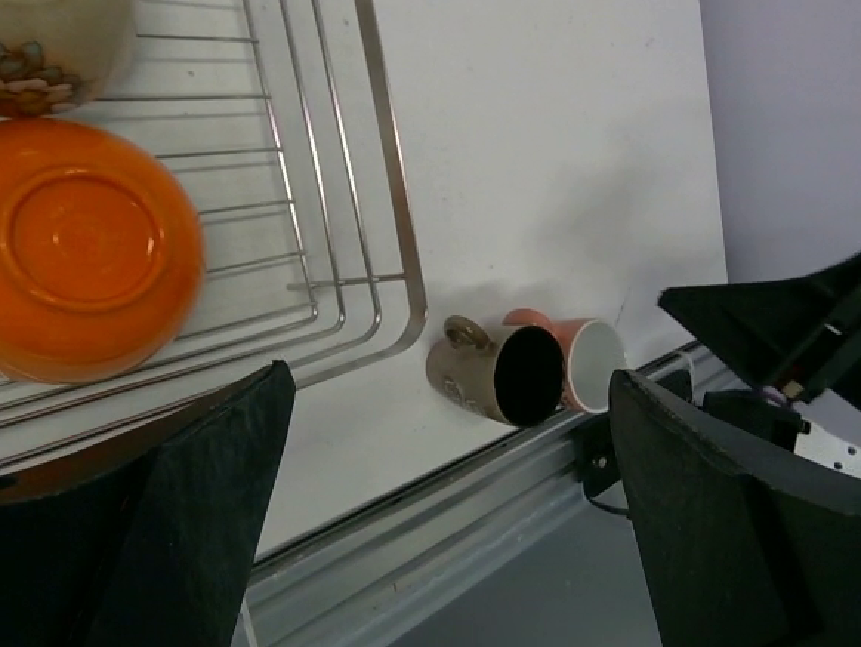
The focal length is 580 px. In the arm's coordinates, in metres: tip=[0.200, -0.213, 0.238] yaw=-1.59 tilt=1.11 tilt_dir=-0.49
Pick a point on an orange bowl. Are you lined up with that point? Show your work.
Orange bowl: at (99, 227)
Spot straight below the gripper: (184, 349)
Error right in the image: about -0.055 m
Error up in the image: about 0.051 m
Image right, in the arm's axes = (cos(yaw), sin(yaw)) = (cos(-1.59), sin(-1.59)) = (-0.019, -1.000)
Image up, in the arm's axes = (-sin(yaw), cos(yaw)) = (1.000, -0.019)
Move = error right * image right + error up * image up = -0.055 * (-0.019, -1.000) + 0.051 * (1.000, -0.019) = (0.052, 0.054) m
Goal = tip + move = (0.200, -0.213) + (0.052, 0.054) = (0.252, -0.159) m
Distance to move = sqrt(0.052^2 + 0.054^2) = 0.075 m
Lined up (within 0.02 m)? 0.075 >= 0.02, so no
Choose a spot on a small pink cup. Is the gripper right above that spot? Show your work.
Small pink cup: at (593, 348)
Spot straight below the gripper: (184, 349)
Error right in the image: about 0.266 m
Error up in the image: about 0.000 m
Image right, in the arm's axes = (cos(yaw), sin(yaw)) = (cos(-1.59), sin(-1.59)) = (-0.019, -1.000)
Image up, in the arm's axes = (-sin(yaw), cos(yaw)) = (1.000, -0.019)
Move = error right * image right + error up * image up = 0.266 * (-0.019, -1.000) + 0.000 * (1.000, -0.019) = (-0.005, -0.266) m
Goal = tip + move = (0.200, -0.213) + (-0.005, -0.266) = (0.195, -0.479) m
Distance to move = sqrt((-0.005)^2 + (-0.266)^2) = 0.266 m
Lined up (within 0.02 m)? 0.266 >= 0.02, so no
